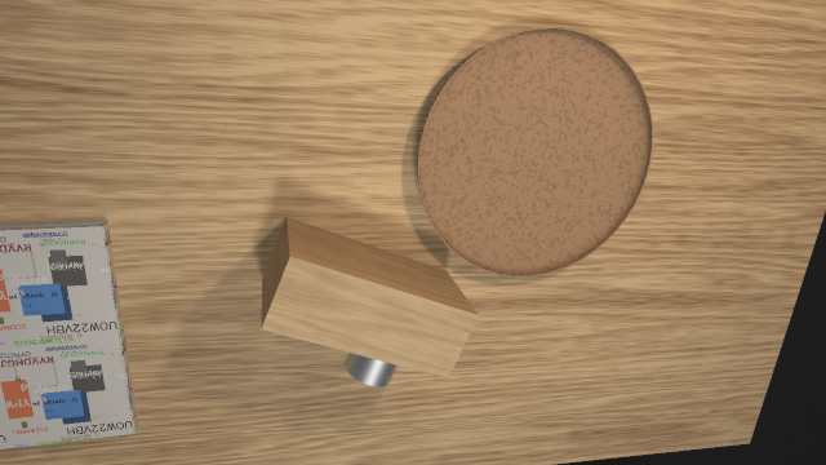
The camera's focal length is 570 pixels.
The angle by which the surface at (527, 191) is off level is 0 degrees.
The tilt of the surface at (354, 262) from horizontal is 90 degrees.
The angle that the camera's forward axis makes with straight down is 24 degrees.
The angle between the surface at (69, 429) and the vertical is 90 degrees.
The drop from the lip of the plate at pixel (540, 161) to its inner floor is 0.6 inches.
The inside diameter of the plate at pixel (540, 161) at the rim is 8.8 inches.
